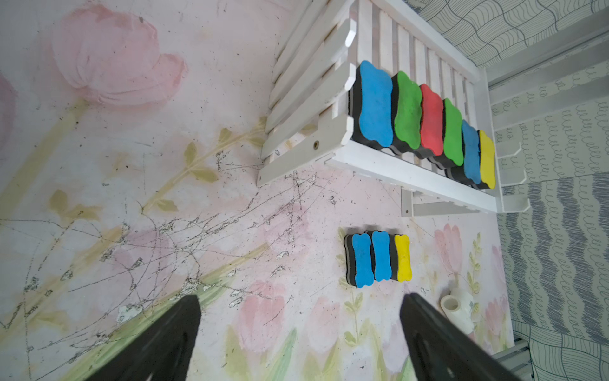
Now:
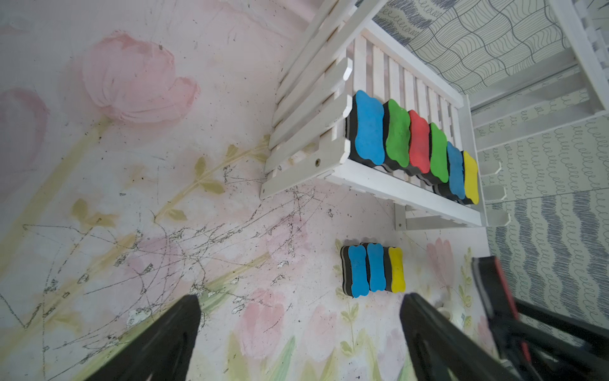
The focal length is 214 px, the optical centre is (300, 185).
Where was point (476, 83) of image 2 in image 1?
[492, 57]
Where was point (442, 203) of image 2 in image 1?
[455, 189]
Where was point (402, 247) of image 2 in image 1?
[409, 234]
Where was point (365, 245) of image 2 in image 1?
[370, 233]
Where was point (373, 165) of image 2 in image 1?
[380, 147]
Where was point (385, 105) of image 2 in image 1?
[394, 78]
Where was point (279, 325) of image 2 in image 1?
[280, 318]
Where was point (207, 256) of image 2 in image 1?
[201, 248]
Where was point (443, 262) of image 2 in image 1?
[451, 249]
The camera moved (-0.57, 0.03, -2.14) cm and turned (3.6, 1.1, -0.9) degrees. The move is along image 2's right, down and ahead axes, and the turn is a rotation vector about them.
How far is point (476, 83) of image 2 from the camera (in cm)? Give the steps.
Match in image 1: (492, 57)
Lens distortion: small, but non-square pixels can throw off triangulation
Estimated depth ≈ 69.9 cm
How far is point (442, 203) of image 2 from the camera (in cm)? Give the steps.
Match in image 1: (455, 189)
Lens distortion: small
With the camera's turn undone = (455, 189) rotated by (-3.6, -1.1, 0.9) degrees = (449, 205)
Parallax in x = 449 - 442 = 7 px, too small to triangulate
Estimated depth ≈ 26.3 cm
